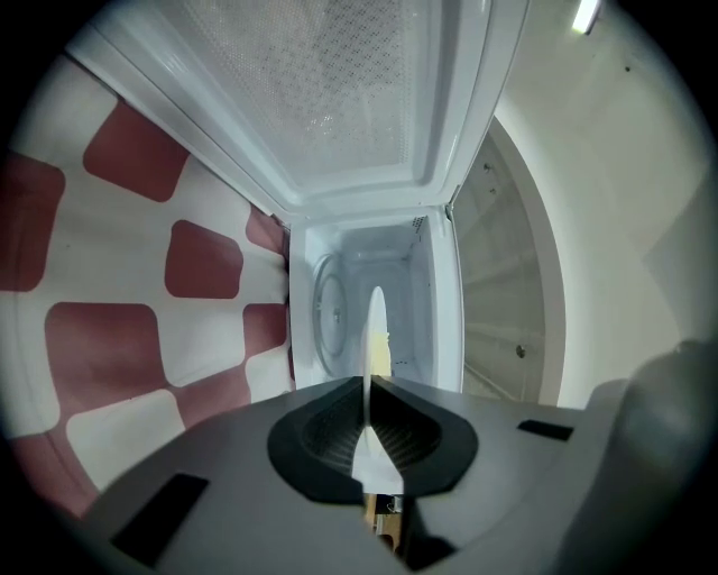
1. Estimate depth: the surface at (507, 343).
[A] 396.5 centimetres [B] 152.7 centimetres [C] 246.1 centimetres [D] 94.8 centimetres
[C]
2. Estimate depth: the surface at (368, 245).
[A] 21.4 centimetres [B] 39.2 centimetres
[B]
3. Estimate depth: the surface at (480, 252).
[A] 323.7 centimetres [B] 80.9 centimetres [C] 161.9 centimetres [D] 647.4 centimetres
[A]
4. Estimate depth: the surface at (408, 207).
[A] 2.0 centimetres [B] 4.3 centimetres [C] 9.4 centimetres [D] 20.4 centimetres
[D]
